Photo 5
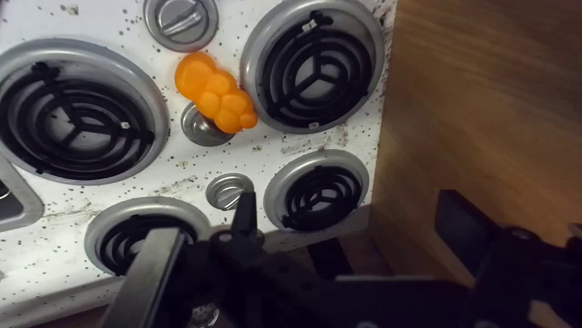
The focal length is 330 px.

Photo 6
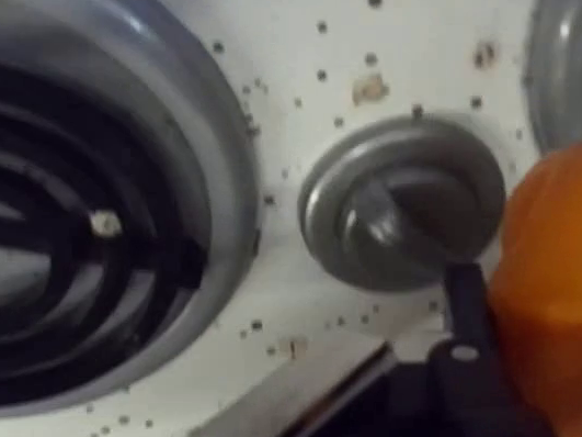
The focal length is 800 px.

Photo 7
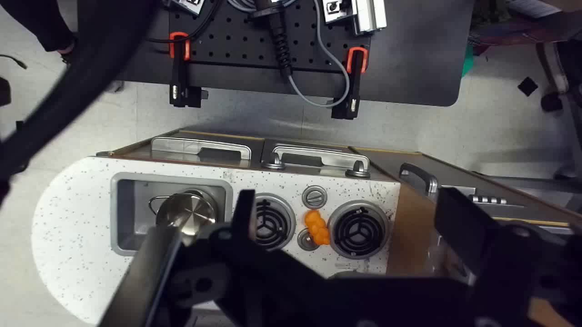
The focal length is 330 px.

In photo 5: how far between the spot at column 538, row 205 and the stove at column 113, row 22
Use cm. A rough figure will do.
Somewhere around 29 cm.
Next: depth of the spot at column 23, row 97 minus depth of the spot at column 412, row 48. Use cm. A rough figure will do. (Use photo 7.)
The spot at column 23, row 97 sits 70 cm further back.
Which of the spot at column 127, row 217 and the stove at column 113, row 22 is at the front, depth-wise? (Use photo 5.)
The stove at column 113, row 22 is closest.
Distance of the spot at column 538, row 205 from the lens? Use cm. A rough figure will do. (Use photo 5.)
Around 18 cm.
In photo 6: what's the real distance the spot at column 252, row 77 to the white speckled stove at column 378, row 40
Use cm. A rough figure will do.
About 3 cm, straight-line.
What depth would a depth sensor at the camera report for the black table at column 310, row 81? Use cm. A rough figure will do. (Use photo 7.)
The depth is 56 cm.
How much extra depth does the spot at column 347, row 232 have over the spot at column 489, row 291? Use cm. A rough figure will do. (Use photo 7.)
Roughly 63 cm farther from the camera.
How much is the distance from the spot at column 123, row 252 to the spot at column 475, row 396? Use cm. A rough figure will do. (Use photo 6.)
About 10 cm, straight-line.
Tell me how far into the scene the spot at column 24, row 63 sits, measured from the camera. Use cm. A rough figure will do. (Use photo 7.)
That's 124 cm.
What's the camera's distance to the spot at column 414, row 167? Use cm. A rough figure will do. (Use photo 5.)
It's about 31 cm away.
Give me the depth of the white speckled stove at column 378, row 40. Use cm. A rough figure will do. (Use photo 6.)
Maybe 18 cm.
